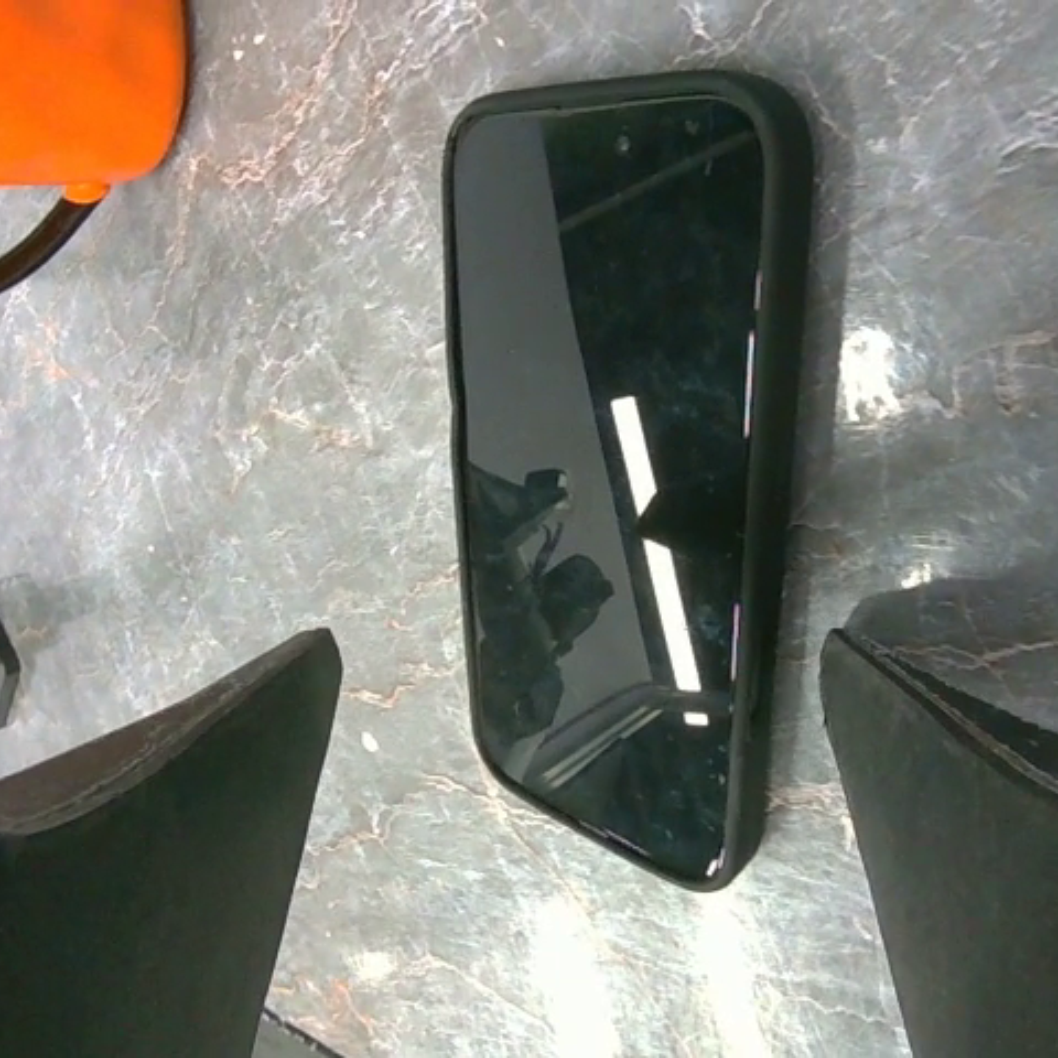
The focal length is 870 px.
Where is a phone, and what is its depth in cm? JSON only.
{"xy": [627, 219], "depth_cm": 14.2}
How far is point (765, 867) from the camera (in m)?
0.18
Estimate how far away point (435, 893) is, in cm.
26.5
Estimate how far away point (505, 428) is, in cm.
17.4
